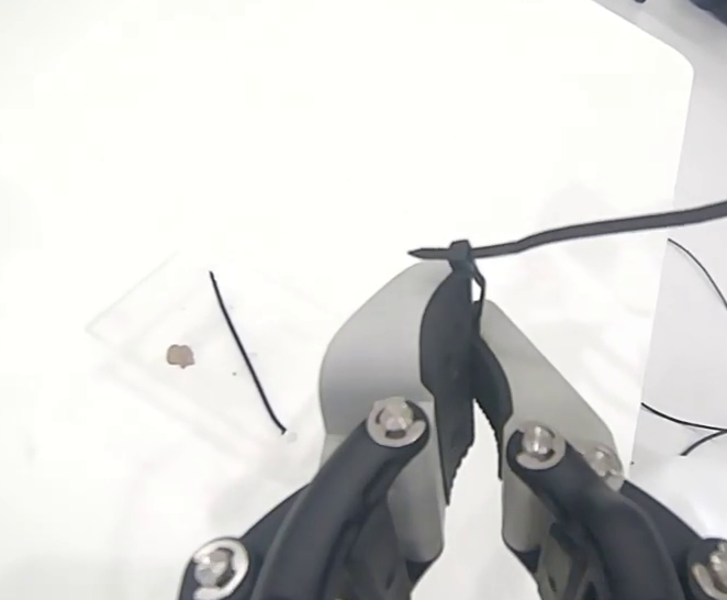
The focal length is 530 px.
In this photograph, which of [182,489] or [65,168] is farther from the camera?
[65,168]

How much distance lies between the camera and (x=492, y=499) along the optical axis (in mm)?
257

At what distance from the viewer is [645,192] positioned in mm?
402

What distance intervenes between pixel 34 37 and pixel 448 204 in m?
0.283

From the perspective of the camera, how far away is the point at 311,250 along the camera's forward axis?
1.050 feet

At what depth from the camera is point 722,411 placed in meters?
1.051

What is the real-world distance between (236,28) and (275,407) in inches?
11.64

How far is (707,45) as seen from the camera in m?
1.872

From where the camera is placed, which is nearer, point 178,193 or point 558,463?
point 558,463

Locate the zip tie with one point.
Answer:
(633, 225)

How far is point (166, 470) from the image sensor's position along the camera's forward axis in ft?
0.809

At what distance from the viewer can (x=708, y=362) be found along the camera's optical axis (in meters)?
1.123

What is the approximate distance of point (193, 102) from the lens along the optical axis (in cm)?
36.3

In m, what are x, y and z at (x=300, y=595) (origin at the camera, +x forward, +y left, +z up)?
(0.065, 0.008, -0.036)

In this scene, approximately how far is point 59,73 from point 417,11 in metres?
0.288

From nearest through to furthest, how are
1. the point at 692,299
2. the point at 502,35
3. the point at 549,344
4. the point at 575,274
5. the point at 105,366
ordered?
the point at 105,366 < the point at 549,344 < the point at 575,274 < the point at 502,35 < the point at 692,299

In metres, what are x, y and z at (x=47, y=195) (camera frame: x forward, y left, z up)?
(0.308, 0.166, 0.056)

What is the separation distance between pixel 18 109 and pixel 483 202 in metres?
0.286
